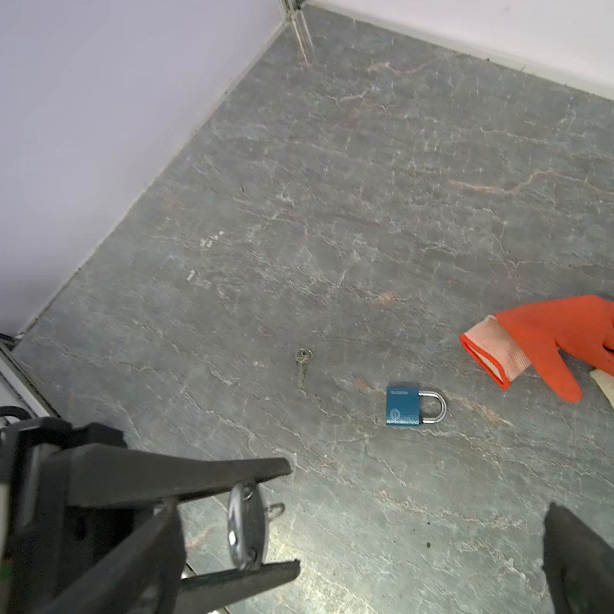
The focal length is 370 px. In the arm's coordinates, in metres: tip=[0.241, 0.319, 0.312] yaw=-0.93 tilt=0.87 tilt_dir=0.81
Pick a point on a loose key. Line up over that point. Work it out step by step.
Loose key: at (302, 366)
Where the gripper would land: (416, 490)
Gap right in the image ≈ -0.125 m
Gap up in the image ≈ 0.125 m
Image right, in the arm's axes = (cos(yaw), sin(yaw)) = (cos(-0.93), sin(-0.93)) = (0.598, -0.802)
Image up, in the arm's axes = (-sin(yaw), cos(yaw)) = (0.802, 0.598)
Move = gap right × image right + gap up × image up = -0.125 × (0.598, -0.802) + 0.125 × (0.802, 0.598) = (0.026, 0.175) m
Target = tip + move = (0.241, 0.319) + (0.026, 0.175) = (0.267, 0.494) m
Distance to move = √(0.026² + 0.175²) = 0.177 m
Lined up before moving (within 0.02 m)? 0.177 ≥ 0.02, so no
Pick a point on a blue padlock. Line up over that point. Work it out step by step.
Blue padlock: at (414, 407)
Where the gripper would land: (416, 490)
Gap right in the image ≈ 0.004 m
Gap up in the image ≈ 0.074 m
Image right, in the arm's axes = (cos(yaw), sin(yaw)) = (cos(-0.93), sin(-0.93)) = (0.598, -0.802)
Image up, in the arm's axes = (-sin(yaw), cos(yaw)) = (0.802, 0.598)
Move = gap right × image right + gap up × image up = 0.004 × (0.598, -0.802) + 0.074 × (0.802, 0.598) = (0.062, 0.041) m
Target = tip + move = (0.241, 0.319) + (0.062, 0.041) = (0.303, 0.360) m
Distance to move = √(0.062² + 0.041²) = 0.074 m
Lined up before moving (within 0.02 m)? 0.074 ≥ 0.02, so no
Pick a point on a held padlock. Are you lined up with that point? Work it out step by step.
Held padlock: at (245, 530)
Where the gripper would land: (416, 490)
Gap right in the image ≈ -0.057 m
Gap up in the image ≈ -0.006 m
Image right, in the arm's axes = (cos(yaw), sin(yaw)) = (cos(-0.93), sin(-0.93)) = (0.598, -0.802)
Image up, in the arm's axes = (-sin(yaw), cos(yaw)) = (0.802, 0.598)
Move = gap right × image right + gap up × image up = -0.057 × (0.598, -0.802) + (-0.006) × (0.802, 0.598) = (-0.039, 0.042) m
Target = tip + move = (0.241, 0.319) + (-0.039, 0.042) = (0.202, 0.361) m
Distance to move = √((-0.039)² + 0.042²) = 0.057 m
Lined up (within 0.02 m)? 0.057 ≥ 0.02, so no
